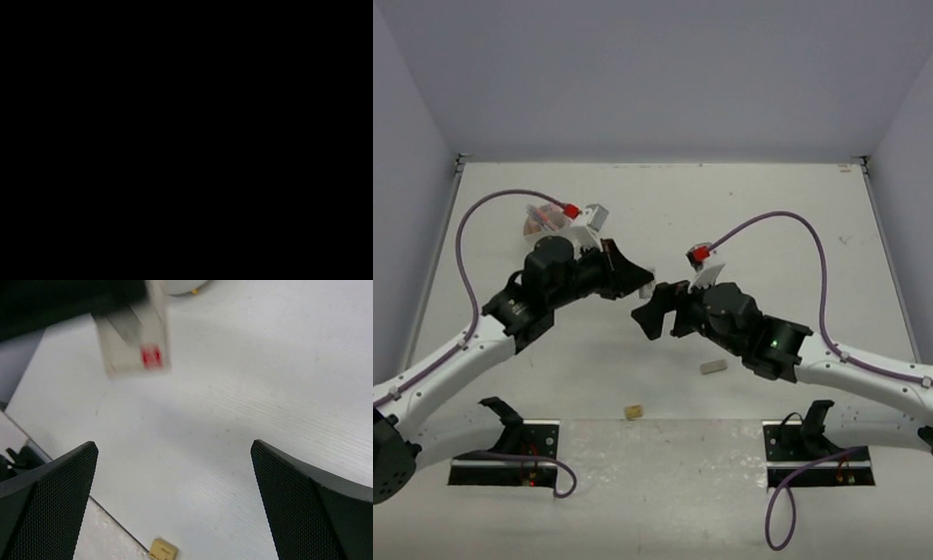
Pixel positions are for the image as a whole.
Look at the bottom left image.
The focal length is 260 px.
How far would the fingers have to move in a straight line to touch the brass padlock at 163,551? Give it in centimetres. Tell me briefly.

Looks like 23.3 cm.

